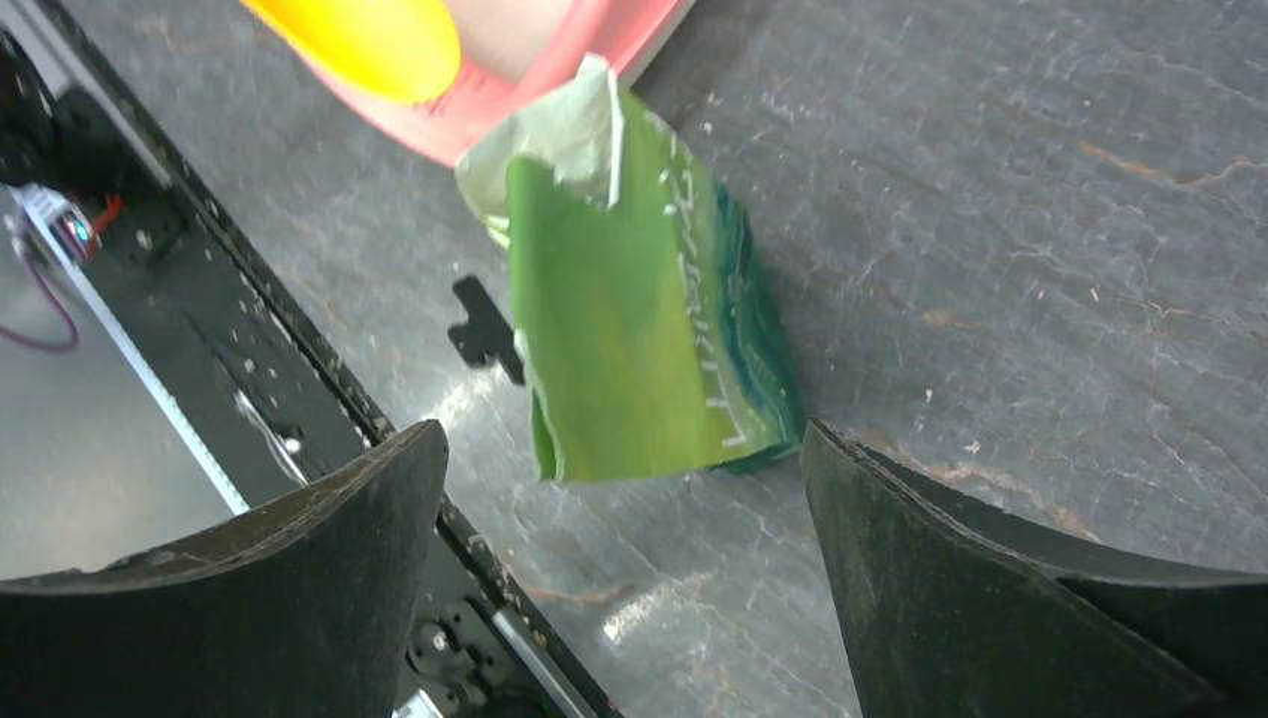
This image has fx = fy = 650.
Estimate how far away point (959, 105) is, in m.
0.492
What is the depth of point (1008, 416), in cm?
45.9
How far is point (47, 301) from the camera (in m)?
0.585
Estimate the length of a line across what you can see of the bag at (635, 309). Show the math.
Physical span ≈ 18.4 cm
Endpoints: (570, 82), (682, 472)
Apparent span = √((682 − 570)² + (472 − 82)²) = 406 px
